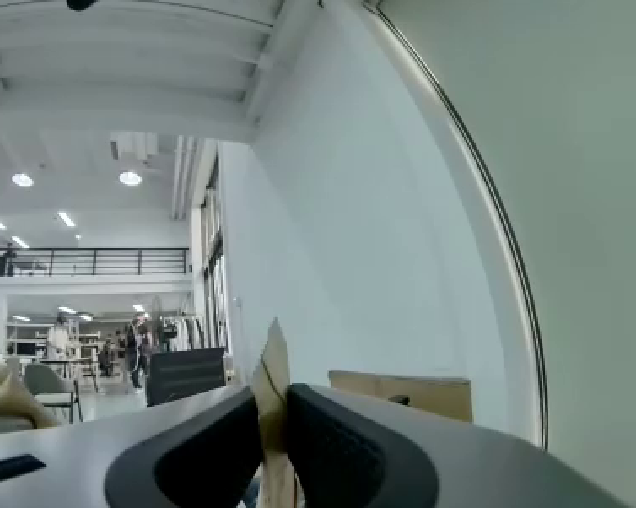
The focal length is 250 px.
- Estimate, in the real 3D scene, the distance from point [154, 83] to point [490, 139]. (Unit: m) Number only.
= 2.06
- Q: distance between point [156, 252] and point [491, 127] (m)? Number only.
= 5.60
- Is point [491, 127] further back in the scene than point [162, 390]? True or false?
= False
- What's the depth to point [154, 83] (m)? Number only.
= 1.42
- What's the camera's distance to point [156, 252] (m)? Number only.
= 4.67
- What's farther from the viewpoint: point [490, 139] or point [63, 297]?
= point [63, 297]
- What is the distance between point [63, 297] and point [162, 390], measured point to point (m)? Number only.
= 4.69
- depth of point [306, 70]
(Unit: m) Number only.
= 1.27
